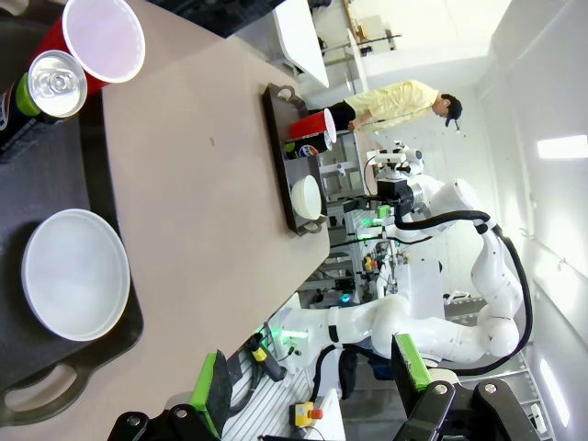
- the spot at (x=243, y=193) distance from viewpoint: 683mm
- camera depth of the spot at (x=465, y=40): 3440mm
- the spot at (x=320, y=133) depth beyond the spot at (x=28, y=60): 565mm
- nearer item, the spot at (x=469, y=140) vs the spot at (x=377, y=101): the spot at (x=377, y=101)
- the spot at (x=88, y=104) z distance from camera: 315mm
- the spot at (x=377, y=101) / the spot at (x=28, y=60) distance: 2254mm
